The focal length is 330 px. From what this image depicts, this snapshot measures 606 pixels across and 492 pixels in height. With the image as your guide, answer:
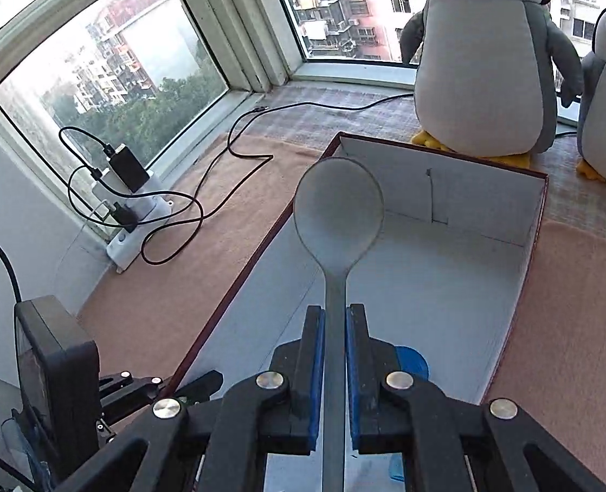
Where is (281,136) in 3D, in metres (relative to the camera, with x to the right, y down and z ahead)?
(-0.036, -0.170, 0.505)

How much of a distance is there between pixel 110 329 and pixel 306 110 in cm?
45.5

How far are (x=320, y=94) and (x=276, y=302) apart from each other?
0.40 metres

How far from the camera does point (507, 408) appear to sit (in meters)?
0.06

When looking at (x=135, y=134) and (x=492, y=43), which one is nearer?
(x=492, y=43)

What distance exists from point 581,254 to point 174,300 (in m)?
0.46

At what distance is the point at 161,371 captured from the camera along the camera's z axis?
1.126 ft

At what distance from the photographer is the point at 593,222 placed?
0.830ft

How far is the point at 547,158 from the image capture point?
0.32 m

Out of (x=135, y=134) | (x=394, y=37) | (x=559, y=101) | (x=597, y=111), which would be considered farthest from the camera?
(x=135, y=134)

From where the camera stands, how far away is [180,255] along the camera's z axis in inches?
17.06

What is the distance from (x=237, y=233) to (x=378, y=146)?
0.21m

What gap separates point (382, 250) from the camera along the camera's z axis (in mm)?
329

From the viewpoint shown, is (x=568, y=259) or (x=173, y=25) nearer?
(x=568, y=259)

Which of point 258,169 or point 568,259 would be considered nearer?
point 568,259

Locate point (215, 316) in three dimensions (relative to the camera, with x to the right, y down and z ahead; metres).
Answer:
(-0.065, 0.052, 0.238)

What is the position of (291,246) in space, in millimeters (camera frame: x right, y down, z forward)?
(-9, 0, 286)

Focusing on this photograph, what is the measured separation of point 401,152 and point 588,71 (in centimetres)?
23.3

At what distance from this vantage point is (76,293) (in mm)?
437

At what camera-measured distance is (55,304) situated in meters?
0.14

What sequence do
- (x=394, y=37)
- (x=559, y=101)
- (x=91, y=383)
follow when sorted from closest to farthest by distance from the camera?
(x=91, y=383) < (x=559, y=101) < (x=394, y=37)

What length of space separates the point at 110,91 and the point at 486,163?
546 millimetres

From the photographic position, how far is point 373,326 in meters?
0.29
